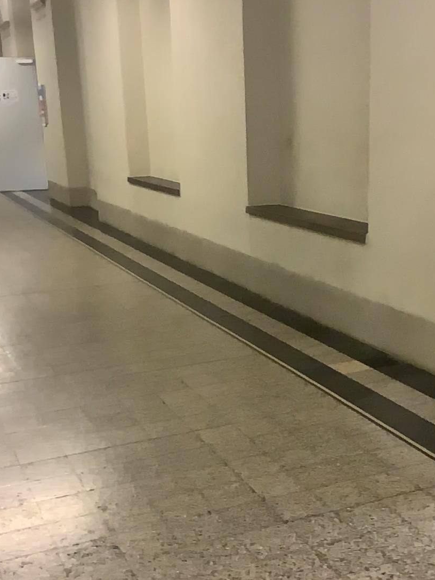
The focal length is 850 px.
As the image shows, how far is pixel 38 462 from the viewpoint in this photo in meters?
3.68

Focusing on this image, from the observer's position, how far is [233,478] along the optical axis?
3472mm

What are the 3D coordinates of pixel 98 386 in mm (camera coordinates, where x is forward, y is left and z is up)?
(4579, 641, -519)

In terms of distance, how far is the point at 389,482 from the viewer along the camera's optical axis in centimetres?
336

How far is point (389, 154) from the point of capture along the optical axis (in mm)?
4899

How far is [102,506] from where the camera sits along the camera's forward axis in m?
3.27

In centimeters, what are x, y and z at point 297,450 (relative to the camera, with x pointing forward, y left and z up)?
(372, -36, -71)

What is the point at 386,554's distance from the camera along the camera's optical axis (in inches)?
111

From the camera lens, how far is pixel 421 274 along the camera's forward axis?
4672 mm

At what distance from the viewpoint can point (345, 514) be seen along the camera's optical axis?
10.2ft

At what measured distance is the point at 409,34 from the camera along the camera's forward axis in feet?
15.0
